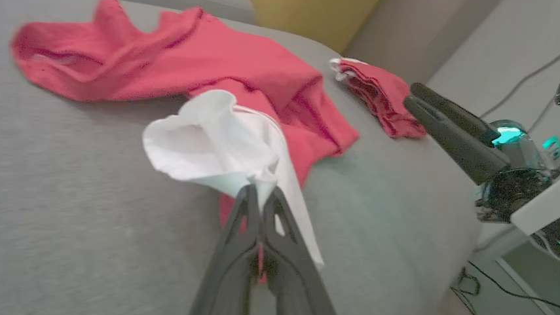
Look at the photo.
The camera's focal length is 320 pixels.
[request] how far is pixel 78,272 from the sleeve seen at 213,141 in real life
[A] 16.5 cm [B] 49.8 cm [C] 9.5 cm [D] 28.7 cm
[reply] [C]
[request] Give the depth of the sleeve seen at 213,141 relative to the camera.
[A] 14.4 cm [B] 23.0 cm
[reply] [A]
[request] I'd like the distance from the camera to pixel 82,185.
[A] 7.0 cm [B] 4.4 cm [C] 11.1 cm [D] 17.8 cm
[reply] [D]
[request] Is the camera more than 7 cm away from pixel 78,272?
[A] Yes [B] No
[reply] [A]
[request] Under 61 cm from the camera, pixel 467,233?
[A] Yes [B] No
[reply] [A]
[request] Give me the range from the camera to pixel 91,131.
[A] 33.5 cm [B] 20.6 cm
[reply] [B]
